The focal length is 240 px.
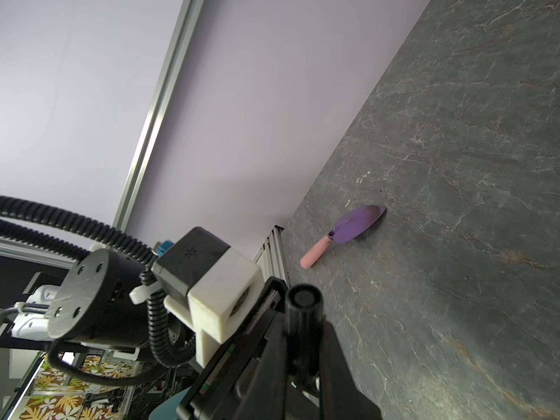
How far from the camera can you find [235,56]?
1.587ft

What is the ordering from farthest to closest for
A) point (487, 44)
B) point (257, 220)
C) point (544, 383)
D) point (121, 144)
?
point (257, 220) → point (121, 144) → point (487, 44) → point (544, 383)

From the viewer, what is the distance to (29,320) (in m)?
0.339

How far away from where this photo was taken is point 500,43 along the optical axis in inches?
10.98

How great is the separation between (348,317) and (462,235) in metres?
0.200

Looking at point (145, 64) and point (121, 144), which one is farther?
point (121, 144)

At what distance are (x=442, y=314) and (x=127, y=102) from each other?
0.635 m

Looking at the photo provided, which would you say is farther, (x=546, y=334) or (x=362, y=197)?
(x=362, y=197)

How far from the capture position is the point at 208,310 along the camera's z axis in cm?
10.9

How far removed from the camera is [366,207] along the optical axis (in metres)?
0.403

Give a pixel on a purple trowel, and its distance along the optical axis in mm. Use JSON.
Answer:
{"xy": [354, 225], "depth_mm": 388}

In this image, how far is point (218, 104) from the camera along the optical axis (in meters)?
0.529

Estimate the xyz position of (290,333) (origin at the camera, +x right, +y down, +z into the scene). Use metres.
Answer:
(0.004, 0.039, 0.081)

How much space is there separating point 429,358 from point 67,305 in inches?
12.91

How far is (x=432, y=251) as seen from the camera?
0.917 ft

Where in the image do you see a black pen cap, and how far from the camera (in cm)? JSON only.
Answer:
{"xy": [304, 319], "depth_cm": 7.6}

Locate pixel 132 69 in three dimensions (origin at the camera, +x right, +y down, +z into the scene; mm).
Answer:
(-282, -256, 477)

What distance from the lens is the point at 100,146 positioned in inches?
21.53

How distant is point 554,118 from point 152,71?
615 millimetres
